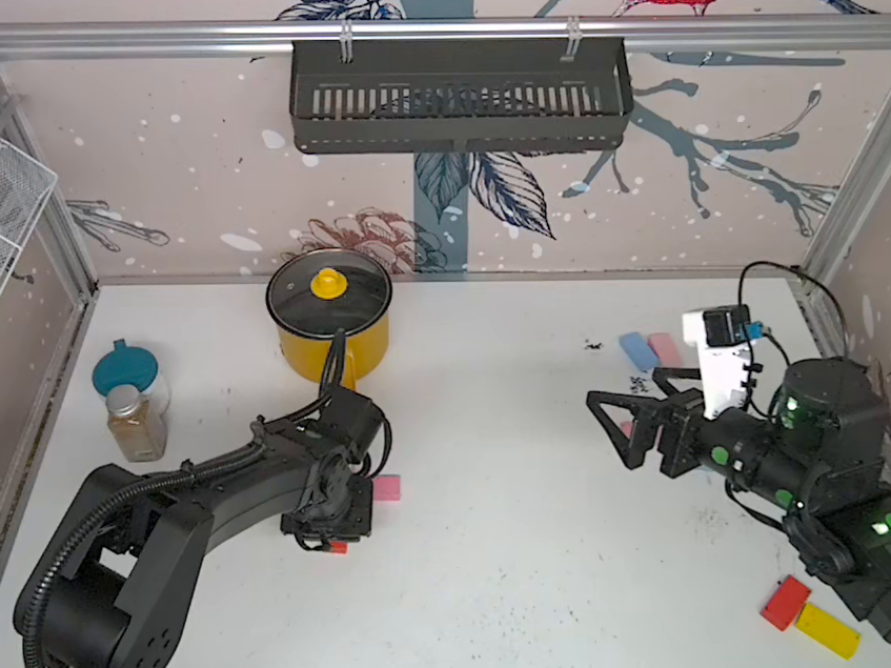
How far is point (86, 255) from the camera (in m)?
1.24
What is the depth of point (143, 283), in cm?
126.8
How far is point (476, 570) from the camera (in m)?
0.92
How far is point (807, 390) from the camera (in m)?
0.55
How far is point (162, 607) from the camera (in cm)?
48.5
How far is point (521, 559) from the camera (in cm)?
92.7
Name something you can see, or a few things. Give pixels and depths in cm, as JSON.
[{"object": "glass lid yellow knob", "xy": [320, 292], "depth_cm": 103.5}, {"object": "brown spice jar", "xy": [135, 421], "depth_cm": 96.2}]
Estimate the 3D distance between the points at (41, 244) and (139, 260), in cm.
14.6
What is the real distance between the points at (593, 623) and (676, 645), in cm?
9.4
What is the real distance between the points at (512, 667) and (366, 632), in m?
0.17
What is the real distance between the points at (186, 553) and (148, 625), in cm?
4.8
